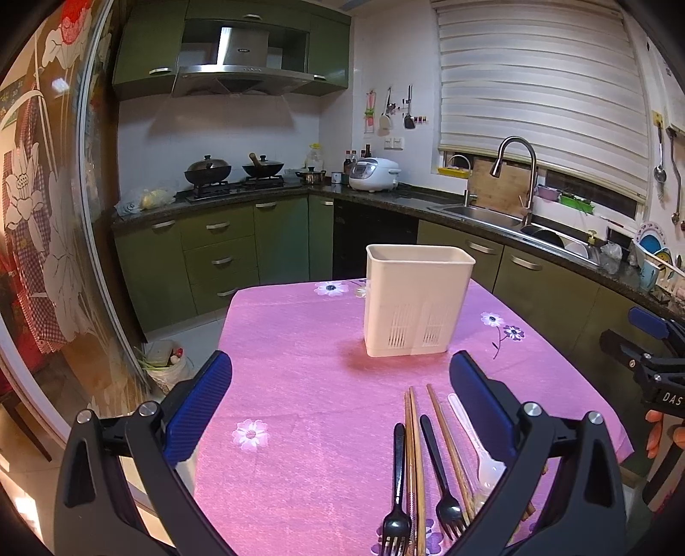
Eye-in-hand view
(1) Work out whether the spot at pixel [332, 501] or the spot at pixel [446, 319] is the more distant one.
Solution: The spot at pixel [446, 319], by depth.
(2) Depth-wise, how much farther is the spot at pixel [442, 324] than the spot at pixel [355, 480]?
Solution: Depth difference is 15.1cm.
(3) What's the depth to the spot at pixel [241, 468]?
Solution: 21.1cm or so.
